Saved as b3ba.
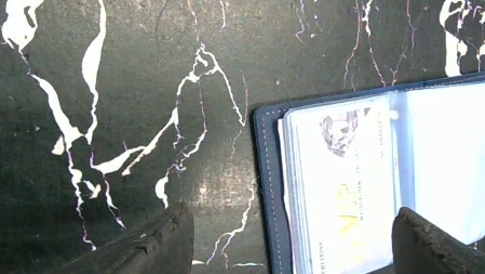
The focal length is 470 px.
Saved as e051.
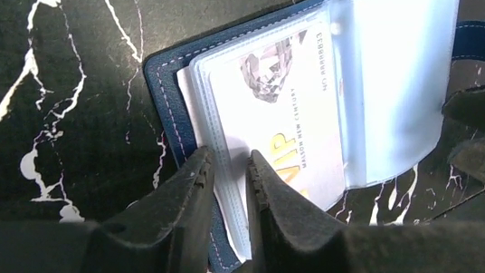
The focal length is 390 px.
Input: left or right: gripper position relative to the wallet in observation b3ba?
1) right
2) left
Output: 2) left
